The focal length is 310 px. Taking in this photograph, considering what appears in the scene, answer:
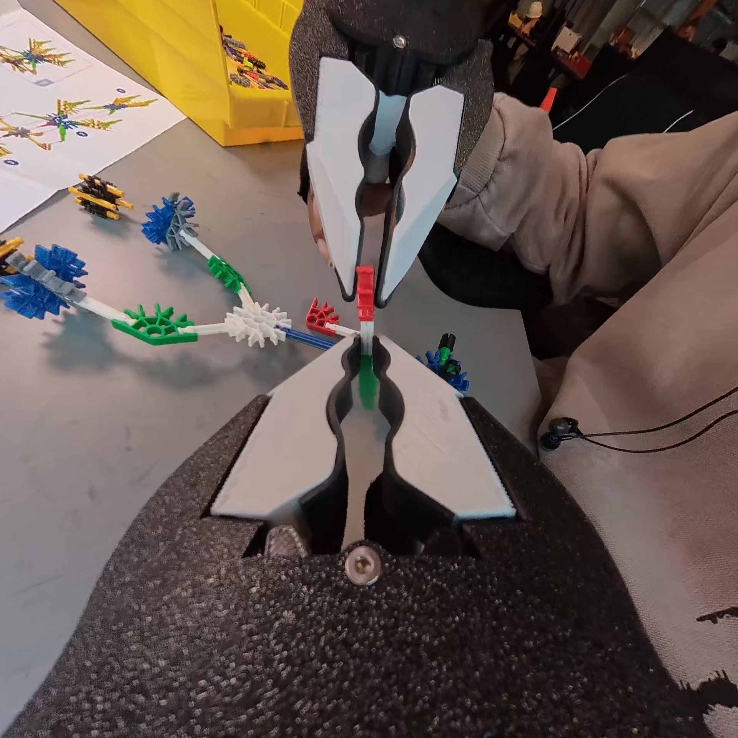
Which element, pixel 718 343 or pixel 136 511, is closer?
pixel 136 511

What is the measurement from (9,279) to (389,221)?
0.173m

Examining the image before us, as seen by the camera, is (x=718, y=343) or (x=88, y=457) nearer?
(x=88, y=457)

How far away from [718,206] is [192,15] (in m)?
0.423

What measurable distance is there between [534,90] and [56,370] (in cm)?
467.1

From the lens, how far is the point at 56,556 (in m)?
0.120

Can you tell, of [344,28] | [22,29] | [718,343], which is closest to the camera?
[344,28]

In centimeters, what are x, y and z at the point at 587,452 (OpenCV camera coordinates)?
(14.7, 5.7, 20.9)

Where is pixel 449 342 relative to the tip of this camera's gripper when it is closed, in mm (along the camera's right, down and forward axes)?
(50, -2, 42)

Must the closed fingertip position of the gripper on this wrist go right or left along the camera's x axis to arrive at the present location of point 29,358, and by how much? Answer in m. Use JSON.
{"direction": "left", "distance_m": 0.167}

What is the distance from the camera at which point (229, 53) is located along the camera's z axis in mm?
400

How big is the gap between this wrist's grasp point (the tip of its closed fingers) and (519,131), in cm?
23.9

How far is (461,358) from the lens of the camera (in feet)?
0.886

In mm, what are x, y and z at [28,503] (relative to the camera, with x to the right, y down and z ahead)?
(-138, 54, 125)

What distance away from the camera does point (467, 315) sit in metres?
0.306

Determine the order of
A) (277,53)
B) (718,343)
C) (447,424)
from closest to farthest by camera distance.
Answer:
(447,424) < (718,343) < (277,53)

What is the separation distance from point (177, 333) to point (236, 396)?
0.046 metres

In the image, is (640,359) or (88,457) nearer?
(88,457)

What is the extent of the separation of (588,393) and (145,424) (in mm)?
289

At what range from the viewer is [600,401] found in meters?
0.224

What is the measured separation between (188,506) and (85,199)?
0.236 meters

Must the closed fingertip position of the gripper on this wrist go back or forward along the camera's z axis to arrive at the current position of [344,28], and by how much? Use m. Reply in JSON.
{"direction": "back", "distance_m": 0.019}

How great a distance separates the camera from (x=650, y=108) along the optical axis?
3.140 ft

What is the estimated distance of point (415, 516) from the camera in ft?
0.231

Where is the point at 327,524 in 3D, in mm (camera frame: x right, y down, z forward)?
(-22, 80, 160)

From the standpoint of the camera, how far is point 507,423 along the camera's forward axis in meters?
0.248

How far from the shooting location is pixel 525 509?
0.065 m
